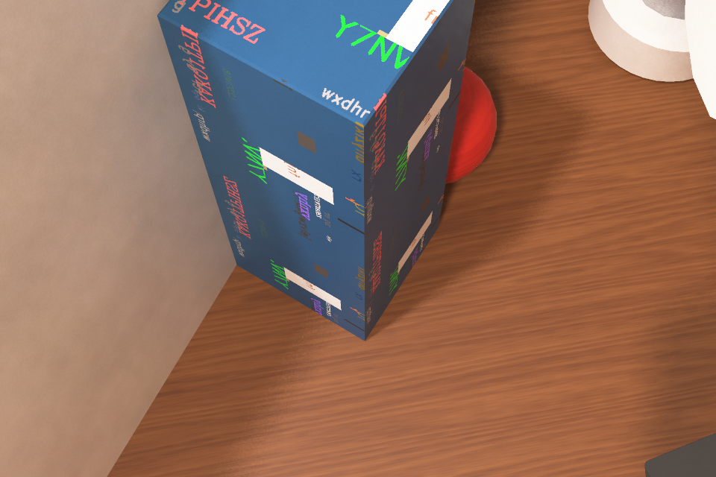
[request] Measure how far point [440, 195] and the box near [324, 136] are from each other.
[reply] It's about 15 cm.
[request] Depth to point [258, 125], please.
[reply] Roughly 33 cm from the viewpoint.
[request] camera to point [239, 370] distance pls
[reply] Close to 47 cm.
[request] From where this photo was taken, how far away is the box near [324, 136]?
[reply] It's about 31 cm away.
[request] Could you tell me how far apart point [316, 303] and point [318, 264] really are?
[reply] The distance is about 5 cm.
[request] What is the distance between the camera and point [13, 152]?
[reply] Roughly 26 cm from the viewpoint.
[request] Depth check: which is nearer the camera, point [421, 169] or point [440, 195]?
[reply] The nearer one is point [421, 169].
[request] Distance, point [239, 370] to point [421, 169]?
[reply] Roughly 14 cm in a straight line.
